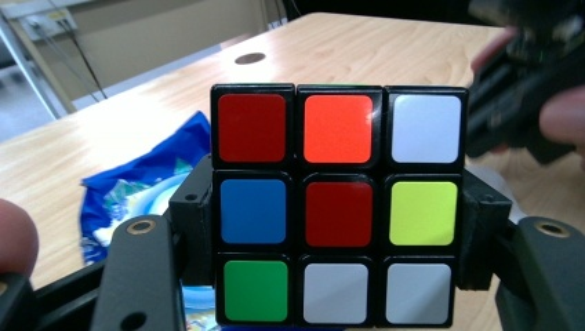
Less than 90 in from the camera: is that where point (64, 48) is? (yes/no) Yes
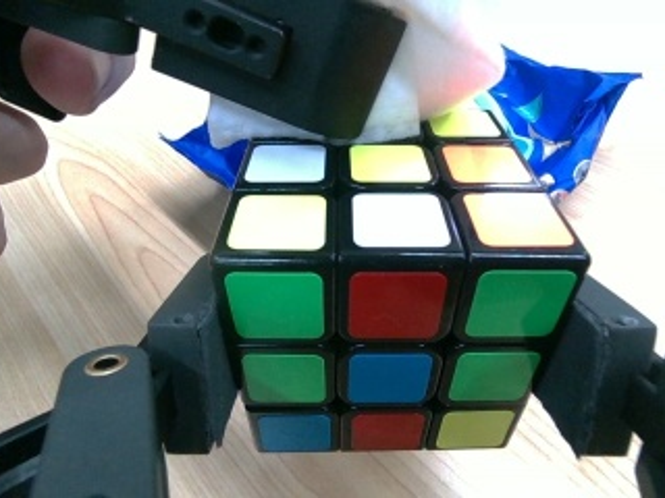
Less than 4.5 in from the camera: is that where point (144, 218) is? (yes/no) No
